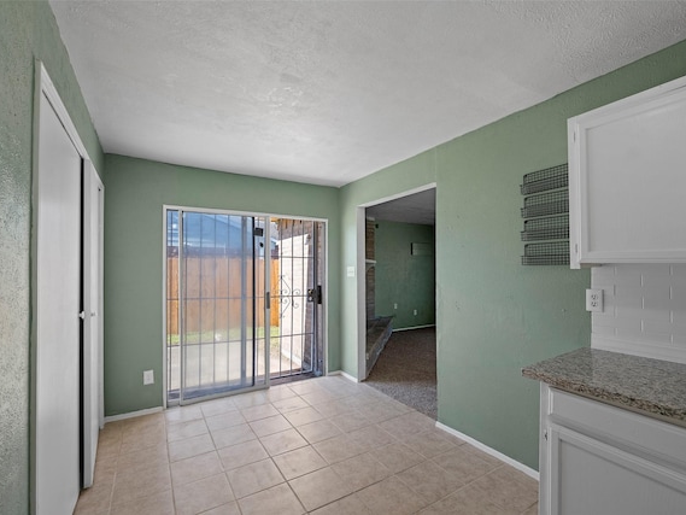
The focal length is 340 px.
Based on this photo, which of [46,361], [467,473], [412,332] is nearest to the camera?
[46,361]

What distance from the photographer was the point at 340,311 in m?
4.44

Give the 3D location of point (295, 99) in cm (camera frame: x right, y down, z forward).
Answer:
(-29, -99, 216)

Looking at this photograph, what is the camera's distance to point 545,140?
2.16 meters

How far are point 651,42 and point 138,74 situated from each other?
261cm

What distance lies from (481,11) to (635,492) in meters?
1.97

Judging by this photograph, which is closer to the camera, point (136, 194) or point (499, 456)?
point (499, 456)

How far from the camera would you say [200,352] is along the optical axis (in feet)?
11.8

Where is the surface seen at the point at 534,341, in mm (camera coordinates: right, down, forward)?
(1254, 551, 2217)

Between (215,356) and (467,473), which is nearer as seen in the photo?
(467,473)

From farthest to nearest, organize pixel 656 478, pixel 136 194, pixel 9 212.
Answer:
pixel 136 194 > pixel 656 478 > pixel 9 212

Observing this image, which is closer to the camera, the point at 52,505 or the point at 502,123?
the point at 52,505

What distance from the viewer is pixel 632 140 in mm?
1548

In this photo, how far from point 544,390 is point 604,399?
0.83ft

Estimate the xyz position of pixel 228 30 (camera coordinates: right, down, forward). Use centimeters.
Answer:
(-51, -101, 154)

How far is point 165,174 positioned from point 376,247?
459 centimetres

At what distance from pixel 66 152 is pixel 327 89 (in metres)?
1.43

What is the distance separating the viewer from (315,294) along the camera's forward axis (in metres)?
4.41

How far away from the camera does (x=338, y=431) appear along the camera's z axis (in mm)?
2876

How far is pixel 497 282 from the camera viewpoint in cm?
247

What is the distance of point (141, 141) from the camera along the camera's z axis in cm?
289

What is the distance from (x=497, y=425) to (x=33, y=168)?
9.60 ft

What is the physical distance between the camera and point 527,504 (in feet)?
6.42
